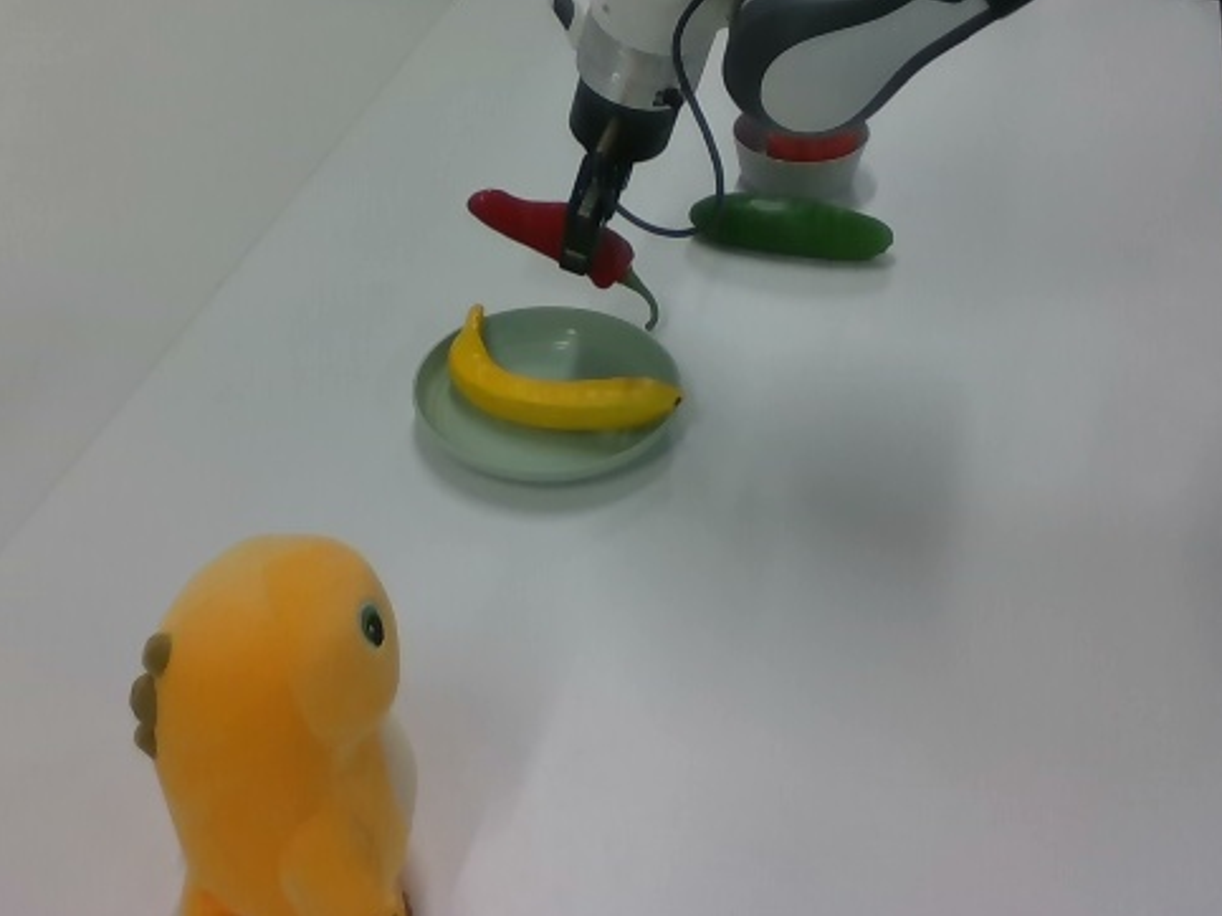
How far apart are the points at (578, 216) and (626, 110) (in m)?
0.086
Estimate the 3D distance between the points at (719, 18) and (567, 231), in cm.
19.5
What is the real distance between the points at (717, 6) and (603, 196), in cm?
17.4
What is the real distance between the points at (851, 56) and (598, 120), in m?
0.217
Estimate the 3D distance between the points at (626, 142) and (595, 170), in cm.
3.6
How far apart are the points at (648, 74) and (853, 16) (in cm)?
16.7
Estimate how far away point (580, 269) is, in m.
1.194
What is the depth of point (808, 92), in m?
0.914
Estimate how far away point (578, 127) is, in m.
1.096
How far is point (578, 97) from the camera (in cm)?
108.8
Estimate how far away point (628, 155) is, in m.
1.090
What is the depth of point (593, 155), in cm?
109.7
